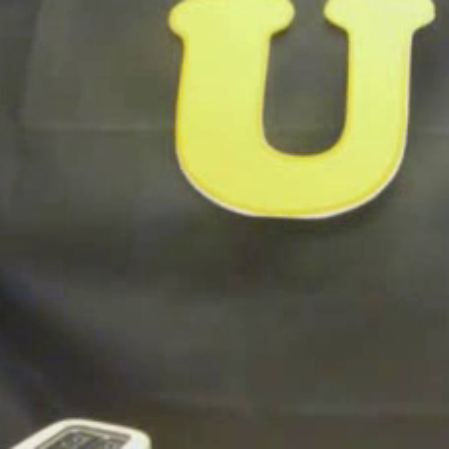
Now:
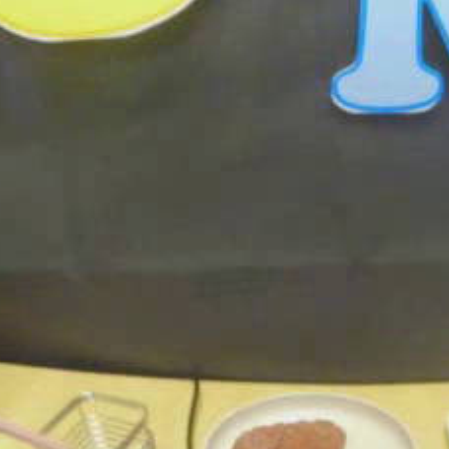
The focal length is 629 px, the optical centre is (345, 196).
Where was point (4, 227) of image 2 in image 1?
[187, 365]
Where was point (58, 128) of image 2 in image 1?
[249, 286]
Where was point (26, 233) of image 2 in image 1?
[207, 372]
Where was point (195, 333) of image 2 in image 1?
out of view
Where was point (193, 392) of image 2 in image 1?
out of view
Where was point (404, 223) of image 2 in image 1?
out of view
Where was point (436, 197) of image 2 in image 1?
out of view
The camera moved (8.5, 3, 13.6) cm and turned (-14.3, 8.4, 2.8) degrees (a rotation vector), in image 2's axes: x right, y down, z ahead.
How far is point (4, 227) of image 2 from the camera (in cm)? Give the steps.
Match in image 1: (187, 365)
Lens distortion: too large to triangulate
Depth by eye ≈ 69.4 cm
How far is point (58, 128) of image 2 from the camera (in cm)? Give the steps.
Match in image 1: (249, 286)
Lens distortion: too large to triangulate
Depth by eye ≈ 66.6 cm
